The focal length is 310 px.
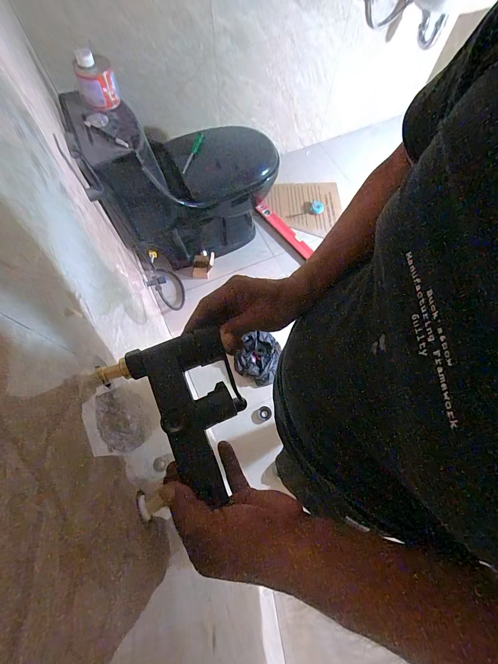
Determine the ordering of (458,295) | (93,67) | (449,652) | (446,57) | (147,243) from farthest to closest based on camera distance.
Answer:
(446,57) → (147,243) → (93,67) → (458,295) → (449,652)

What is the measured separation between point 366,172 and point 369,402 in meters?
2.108

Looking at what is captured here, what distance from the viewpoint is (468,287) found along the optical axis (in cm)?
33.3

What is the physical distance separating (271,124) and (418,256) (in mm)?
1501

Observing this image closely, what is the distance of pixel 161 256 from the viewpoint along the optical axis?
1.286 meters

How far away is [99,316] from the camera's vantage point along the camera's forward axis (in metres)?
0.411

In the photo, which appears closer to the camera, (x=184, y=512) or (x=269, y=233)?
(x=184, y=512)

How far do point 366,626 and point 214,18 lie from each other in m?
1.659

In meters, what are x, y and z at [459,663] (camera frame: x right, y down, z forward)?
(0.146, 0.230, 0.212)

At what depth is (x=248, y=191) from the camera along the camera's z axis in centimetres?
116.5

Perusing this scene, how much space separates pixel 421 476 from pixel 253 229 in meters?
1.370

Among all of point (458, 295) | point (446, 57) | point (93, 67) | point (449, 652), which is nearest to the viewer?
point (449, 652)

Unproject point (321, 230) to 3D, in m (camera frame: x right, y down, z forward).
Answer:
(0.368, -0.514, 1.552)

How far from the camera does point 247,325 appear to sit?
367 millimetres

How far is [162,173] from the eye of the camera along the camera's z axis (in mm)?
994

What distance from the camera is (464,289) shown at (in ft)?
1.101

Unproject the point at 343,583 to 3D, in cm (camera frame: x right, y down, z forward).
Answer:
(7.9, 20.9, 25.4)

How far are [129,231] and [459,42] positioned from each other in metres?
2.045

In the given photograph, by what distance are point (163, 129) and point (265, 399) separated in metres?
1.189

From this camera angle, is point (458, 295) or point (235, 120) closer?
point (458, 295)

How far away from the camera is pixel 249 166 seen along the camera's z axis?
1173mm

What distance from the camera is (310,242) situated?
4.957 feet

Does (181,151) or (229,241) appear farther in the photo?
(229,241)
